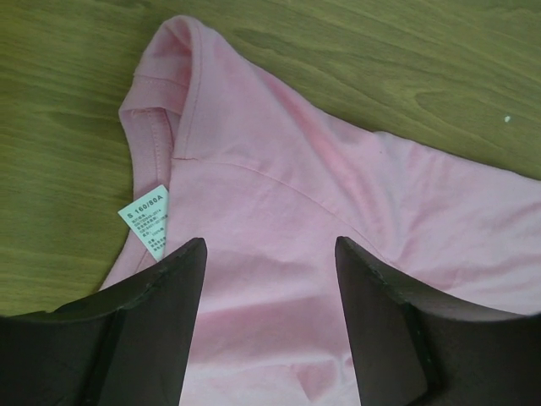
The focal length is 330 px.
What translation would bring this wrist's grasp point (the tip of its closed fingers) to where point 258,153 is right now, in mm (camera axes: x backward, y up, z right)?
(-63, 47, -6)

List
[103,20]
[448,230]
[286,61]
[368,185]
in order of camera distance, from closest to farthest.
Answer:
[103,20]
[286,61]
[368,185]
[448,230]

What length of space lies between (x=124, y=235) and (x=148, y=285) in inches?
5.12

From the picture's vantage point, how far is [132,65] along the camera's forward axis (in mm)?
188

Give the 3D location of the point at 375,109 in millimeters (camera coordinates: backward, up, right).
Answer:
(-235, 63, 75)

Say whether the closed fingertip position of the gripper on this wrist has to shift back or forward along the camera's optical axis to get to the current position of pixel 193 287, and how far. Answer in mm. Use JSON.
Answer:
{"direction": "back", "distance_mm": 21}

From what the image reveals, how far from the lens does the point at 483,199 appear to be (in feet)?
0.912

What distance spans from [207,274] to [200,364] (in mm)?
62

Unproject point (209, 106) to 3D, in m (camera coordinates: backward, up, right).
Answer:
(-0.189, 0.053, -0.035)

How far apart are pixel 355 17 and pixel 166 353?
0.221 meters

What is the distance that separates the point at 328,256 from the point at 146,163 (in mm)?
143

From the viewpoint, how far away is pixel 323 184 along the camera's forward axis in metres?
0.231

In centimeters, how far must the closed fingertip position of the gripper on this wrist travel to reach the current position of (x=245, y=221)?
7.6

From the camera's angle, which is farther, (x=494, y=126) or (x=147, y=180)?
(x=494, y=126)

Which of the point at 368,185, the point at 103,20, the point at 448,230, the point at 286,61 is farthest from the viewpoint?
the point at 448,230

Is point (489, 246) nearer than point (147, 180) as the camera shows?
No

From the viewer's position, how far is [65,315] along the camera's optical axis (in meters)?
0.062

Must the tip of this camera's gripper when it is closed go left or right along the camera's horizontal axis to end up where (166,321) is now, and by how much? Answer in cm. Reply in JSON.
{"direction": "left", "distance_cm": 2.9}

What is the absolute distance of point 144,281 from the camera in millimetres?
94

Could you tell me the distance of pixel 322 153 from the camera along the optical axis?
22.1 cm

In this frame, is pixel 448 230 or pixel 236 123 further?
pixel 448 230

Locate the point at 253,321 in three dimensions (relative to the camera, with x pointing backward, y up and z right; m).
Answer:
(-0.235, -0.088, -0.012)

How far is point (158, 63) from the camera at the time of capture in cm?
18.6

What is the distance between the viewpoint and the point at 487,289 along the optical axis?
1.000 feet

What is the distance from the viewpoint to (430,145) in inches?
10.01

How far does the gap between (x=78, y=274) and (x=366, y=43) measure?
240 mm

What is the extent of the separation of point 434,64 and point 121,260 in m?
0.256
